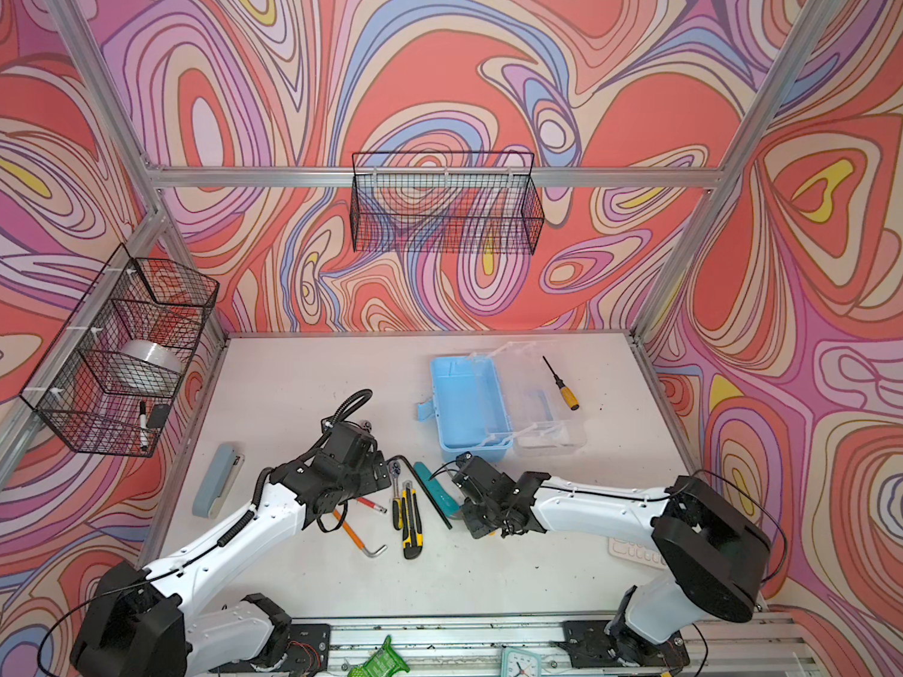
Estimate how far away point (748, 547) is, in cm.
46.8
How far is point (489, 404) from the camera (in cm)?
106.8
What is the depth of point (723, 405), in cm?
95.1
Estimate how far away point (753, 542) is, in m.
0.471
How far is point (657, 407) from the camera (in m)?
1.088
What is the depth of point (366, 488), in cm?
74.9
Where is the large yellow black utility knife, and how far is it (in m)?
(412, 541), 0.854 m
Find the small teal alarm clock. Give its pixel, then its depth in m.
(521, 668), 0.711 m
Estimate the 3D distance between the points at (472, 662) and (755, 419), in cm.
70.4
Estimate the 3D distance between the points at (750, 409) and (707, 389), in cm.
14.0
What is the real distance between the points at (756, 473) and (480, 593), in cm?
58.7
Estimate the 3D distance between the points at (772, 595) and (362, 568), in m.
0.778
